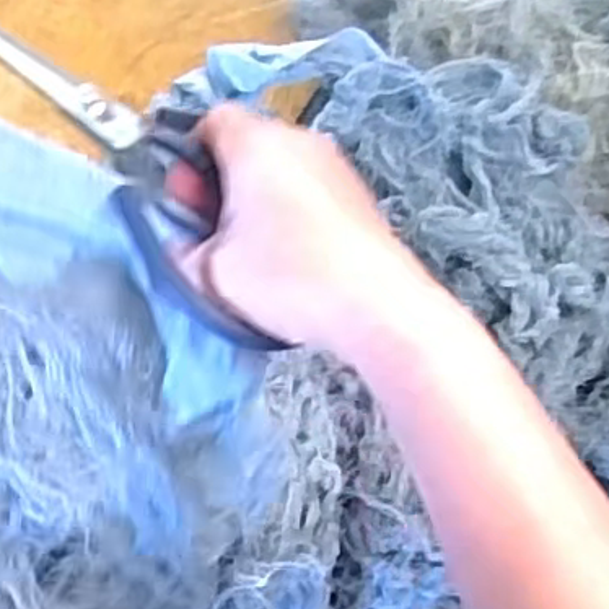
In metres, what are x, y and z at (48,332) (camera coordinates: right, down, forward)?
(-0.106, 0.012, 0.408)

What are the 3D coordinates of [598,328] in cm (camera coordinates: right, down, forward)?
(24.9, 2.1, 83.4)

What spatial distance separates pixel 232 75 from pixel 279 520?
1.320ft

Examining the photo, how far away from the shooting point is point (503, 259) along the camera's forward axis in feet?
2.511

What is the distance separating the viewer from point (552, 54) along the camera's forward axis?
879 mm

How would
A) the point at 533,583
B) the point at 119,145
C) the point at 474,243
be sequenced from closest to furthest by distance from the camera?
the point at 533,583
the point at 119,145
the point at 474,243

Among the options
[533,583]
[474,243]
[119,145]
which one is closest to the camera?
[533,583]

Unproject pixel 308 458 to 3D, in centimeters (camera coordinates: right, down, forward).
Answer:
(0.3, 10.4, 66.0)

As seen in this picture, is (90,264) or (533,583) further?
(90,264)

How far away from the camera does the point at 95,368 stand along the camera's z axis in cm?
42.3

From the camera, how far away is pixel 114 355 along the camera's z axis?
428 mm

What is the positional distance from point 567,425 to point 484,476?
50.6 cm

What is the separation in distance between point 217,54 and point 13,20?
36.7 centimetres

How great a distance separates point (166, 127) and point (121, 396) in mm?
119

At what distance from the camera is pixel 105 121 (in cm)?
38.6

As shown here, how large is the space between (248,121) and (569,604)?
215 mm

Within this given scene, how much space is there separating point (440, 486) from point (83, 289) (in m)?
0.176

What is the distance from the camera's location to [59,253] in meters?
0.405

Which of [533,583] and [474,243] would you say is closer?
[533,583]

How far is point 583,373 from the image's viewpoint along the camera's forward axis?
0.831 metres

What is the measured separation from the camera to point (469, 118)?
32.12 inches

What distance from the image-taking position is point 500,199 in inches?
31.65
